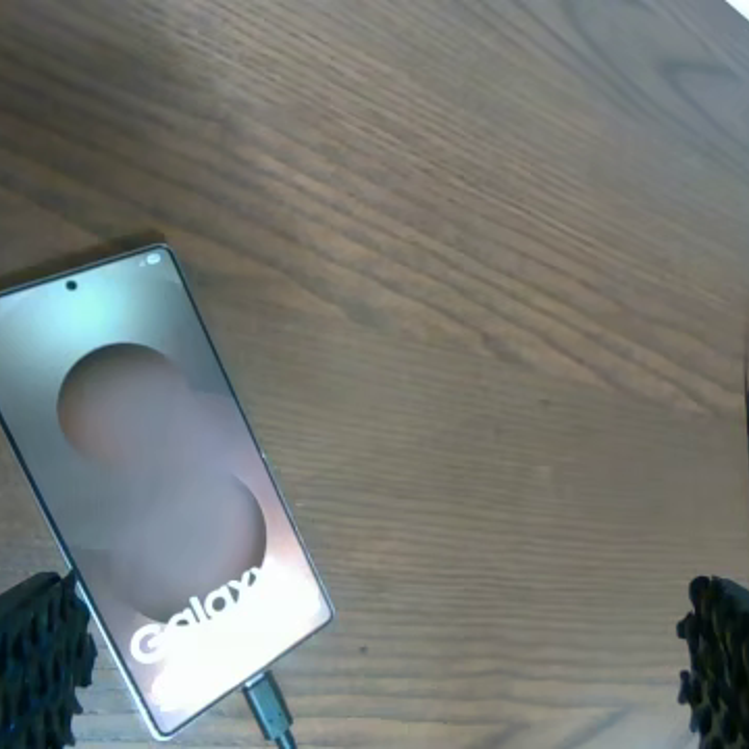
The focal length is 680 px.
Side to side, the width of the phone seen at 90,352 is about 7.6 cm.
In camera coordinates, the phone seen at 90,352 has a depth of 23.6 cm.
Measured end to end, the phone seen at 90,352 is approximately 16.0 cm.
